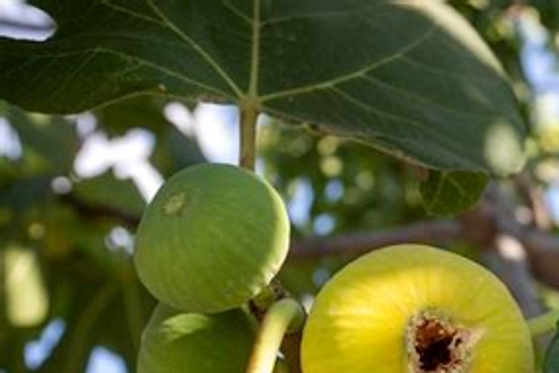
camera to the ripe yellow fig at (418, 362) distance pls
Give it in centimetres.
Roughly 40.2 centimetres.
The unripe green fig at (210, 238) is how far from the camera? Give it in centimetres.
Roughly 41.9 centimetres.
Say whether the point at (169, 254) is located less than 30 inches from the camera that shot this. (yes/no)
Yes.
